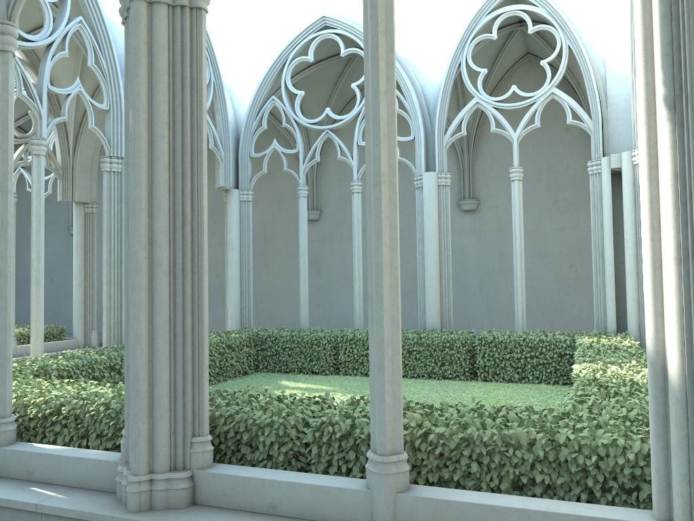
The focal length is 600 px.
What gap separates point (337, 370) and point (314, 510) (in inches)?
317

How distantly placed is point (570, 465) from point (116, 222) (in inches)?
338

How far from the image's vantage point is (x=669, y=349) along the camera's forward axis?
3.05 m

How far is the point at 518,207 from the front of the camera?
38.0ft

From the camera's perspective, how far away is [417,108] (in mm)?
12315

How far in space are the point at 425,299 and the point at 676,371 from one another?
8.98 m

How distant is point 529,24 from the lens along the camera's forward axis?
460 inches

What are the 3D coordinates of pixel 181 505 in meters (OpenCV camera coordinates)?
(-1.11, 1.64, 4.02)

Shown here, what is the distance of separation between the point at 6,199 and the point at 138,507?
2.74 m

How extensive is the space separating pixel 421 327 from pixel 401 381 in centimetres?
861

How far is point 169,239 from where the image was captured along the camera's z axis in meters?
4.16

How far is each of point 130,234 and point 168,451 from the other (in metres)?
1.52

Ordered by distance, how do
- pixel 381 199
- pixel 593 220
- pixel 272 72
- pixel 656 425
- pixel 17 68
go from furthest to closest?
pixel 272 72
pixel 593 220
pixel 17 68
pixel 381 199
pixel 656 425

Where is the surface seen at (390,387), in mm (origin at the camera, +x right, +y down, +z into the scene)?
(261, 772, 3650)

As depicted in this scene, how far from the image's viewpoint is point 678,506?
9.86ft

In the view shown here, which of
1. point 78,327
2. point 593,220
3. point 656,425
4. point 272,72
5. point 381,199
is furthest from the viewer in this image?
point 78,327

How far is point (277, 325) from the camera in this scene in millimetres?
18164

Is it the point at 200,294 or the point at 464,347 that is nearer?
the point at 200,294

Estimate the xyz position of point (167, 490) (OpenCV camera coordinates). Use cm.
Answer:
(-120, 154, 403)

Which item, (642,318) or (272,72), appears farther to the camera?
(272,72)

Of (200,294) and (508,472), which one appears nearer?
(508,472)

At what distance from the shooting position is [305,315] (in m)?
13.2

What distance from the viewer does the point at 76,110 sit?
1477cm
